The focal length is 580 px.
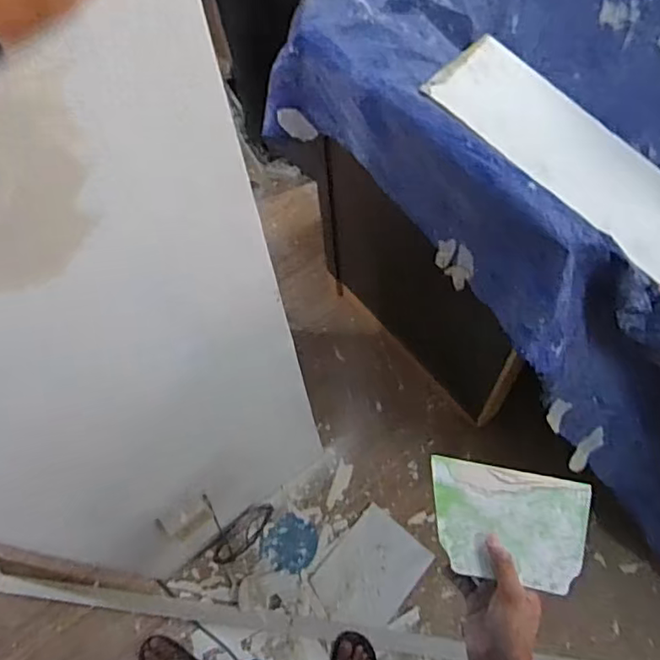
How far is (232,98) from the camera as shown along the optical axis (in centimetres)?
202.3

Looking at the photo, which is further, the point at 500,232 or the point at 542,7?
the point at 542,7

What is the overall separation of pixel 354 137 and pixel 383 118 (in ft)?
0.42

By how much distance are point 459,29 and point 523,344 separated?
0.63 meters

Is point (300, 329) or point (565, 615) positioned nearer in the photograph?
point (565, 615)

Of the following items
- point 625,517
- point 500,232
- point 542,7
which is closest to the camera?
point 500,232

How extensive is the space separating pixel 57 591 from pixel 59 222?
56.61 inches

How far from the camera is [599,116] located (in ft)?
3.55

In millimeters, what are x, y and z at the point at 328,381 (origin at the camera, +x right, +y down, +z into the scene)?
(-4, 152, 1724)

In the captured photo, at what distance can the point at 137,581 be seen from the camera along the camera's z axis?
1515mm

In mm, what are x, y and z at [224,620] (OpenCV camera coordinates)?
(-272, 753, 1502)

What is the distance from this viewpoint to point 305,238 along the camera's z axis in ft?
6.83

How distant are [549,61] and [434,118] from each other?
30.8 centimetres

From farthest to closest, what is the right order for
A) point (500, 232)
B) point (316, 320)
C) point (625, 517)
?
1. point (316, 320)
2. point (625, 517)
3. point (500, 232)

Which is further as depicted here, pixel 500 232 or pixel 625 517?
pixel 625 517

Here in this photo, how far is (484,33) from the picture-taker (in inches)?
43.65

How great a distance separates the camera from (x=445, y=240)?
107.2cm

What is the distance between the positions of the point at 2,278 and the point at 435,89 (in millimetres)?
768

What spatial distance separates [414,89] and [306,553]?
1187 millimetres

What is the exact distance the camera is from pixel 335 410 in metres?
1.71

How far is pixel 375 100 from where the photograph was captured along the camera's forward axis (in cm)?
102.6

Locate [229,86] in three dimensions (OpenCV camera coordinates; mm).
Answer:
(-354, -861, 2050)

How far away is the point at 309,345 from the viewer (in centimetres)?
189.6
